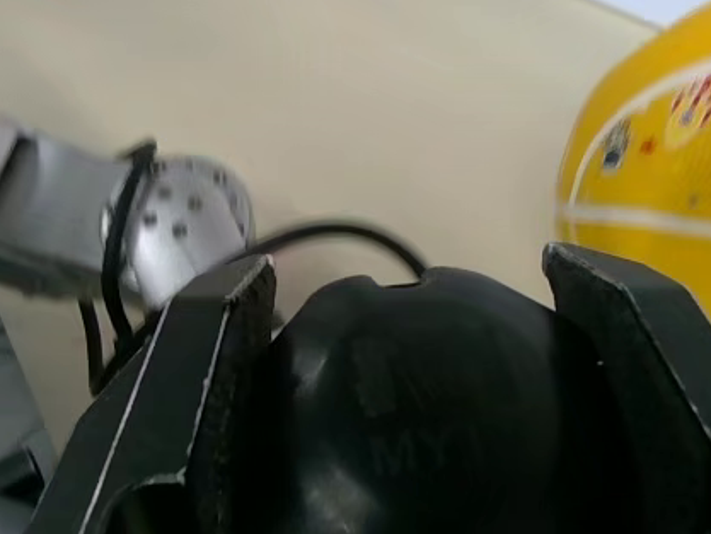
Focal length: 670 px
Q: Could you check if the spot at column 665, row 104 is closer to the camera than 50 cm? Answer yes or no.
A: Yes.
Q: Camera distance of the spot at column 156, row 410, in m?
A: About 0.063 m from the camera.
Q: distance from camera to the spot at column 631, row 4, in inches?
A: I'd say 22.4 in.
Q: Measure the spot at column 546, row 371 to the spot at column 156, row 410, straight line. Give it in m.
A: 0.042 m
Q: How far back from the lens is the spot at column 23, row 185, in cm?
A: 24.6 cm, roughly.
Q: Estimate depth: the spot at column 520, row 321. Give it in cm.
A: Estimated at 8.1 cm.
